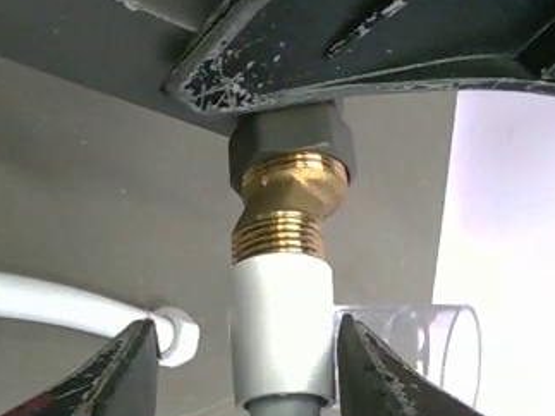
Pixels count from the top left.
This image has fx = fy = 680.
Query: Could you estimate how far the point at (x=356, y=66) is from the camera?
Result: I'd say 152 mm.
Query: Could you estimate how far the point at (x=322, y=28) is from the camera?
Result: I'd say 145 mm.
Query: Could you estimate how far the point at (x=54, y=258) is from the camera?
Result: I'd say 243 mm.
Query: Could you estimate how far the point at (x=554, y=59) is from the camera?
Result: I'd say 153 mm.
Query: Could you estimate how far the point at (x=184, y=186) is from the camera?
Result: I'd say 309 mm.
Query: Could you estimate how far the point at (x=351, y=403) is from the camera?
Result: I'd say 127 mm.
